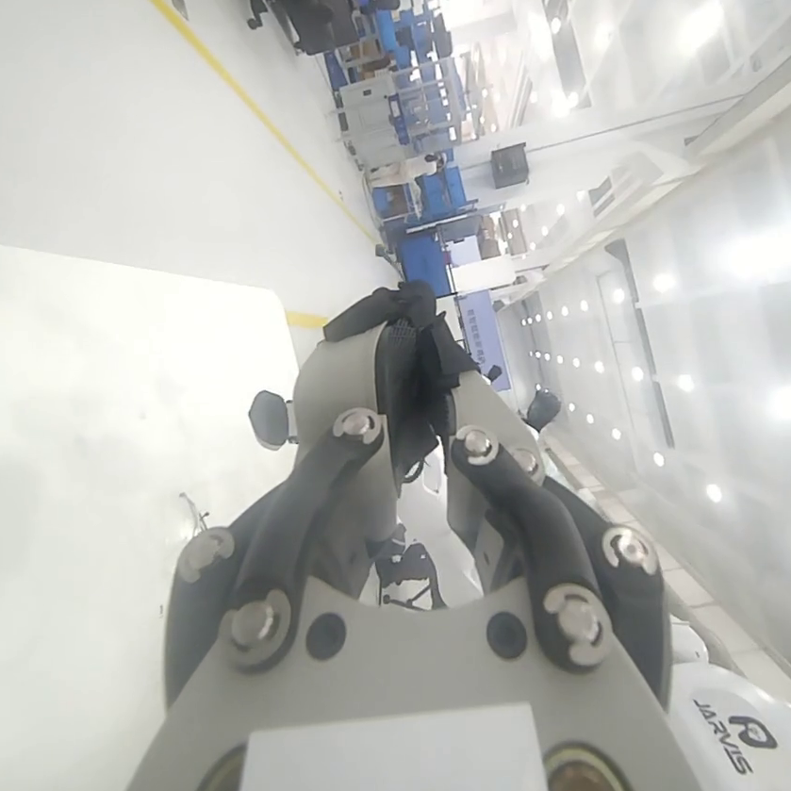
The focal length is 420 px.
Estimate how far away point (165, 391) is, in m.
0.533
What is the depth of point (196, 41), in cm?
223.8
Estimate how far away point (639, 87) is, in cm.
577.4
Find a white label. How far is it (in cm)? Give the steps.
Pixel: (461, 773)
Edge pixels: (244, 770), (543, 770)
Size in the image = 543 − 244 = 299 px
Actual size ≈ 3.3 cm
Depth = focal length × actual size ÷ size in the image = 420 × 3.3 ÷ 299 = 4.6 cm
